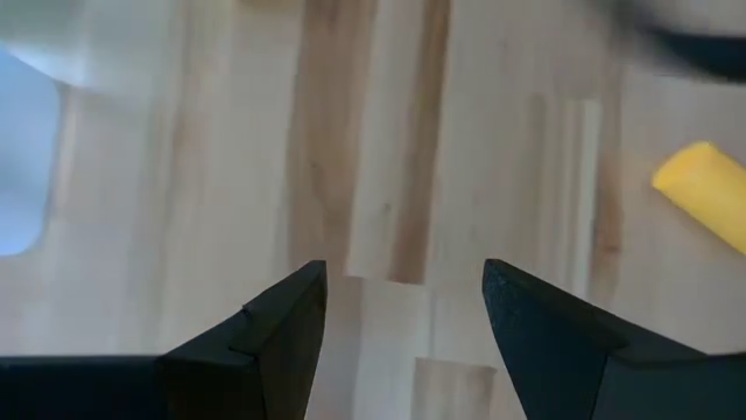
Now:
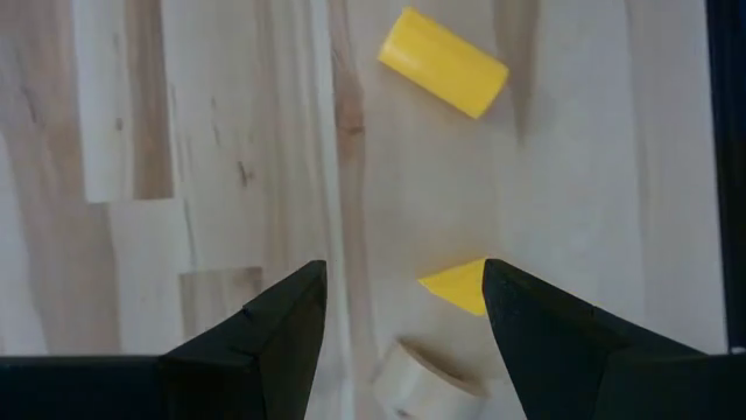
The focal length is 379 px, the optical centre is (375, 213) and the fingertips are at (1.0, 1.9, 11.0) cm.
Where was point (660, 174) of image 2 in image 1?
out of view
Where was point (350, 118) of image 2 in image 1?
[607, 236]
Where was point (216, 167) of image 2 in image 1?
[467, 263]
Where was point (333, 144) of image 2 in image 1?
[586, 260]
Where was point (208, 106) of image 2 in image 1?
[469, 207]
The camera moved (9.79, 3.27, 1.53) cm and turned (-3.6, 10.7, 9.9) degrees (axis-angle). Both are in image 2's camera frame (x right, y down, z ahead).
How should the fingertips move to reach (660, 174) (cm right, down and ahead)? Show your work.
Match in image 1: out of view, so can't triangulate
Depth by eye ~ 22.1 cm
Right of the camera ~ 16.8 cm
Down from the camera ~ -2.3 cm
Offset = (right, down, depth) - fingertips = (16.8, -2.3, 22.1) - (1.0, 1.9, 11.0) = (15.8, -4.2, 11.1) cm
Would the fingertips close on that exact spot? no
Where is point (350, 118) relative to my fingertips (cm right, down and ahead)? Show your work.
Match in image 1: (607, 236)
Lens distortion: small
With the camera's turn undone = (607, 236) rotated by (3.6, -10.7, -9.9) degrees = (518, 180)
Shift in x = 518 - 350 = 168 px
Pixels from centre = 518 - 375 = 143 px
Depth = (focal length * move right - pixels from centre * move ahead) / shift = (379 * 9.79 - 143 * 1.53) / 168 = (3710.41 - 218.79) / 168 = 3491.62 / 168 = 20.8 cm
Right of the camera = (x - centre x) * depth / focal length = (350 - 375) * 20.8 / 379 = -1.4 cm
Down from the camera = (y - centre y) * depth / focal length = (118 - 213) * 20.8 / 379 = -5.2 cm
Offset = (right, down, depth) - fingertips = (-1.4, -5.2, 20.8) - (1.0, 1.9, 11.0) = (-2.4, -7.1, 9.8) cm
Would the fingertips close on that exact spot? no
